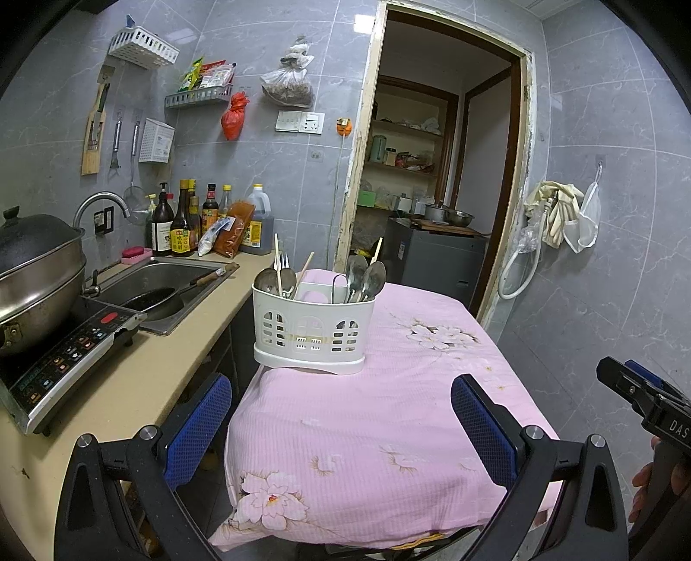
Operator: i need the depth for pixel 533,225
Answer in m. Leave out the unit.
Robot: 0.816
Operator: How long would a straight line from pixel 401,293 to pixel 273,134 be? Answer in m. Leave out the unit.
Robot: 0.728
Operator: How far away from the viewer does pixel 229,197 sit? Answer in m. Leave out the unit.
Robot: 0.899
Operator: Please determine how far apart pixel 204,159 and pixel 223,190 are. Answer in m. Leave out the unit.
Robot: 0.175
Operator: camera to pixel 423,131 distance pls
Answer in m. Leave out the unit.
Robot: 1.841
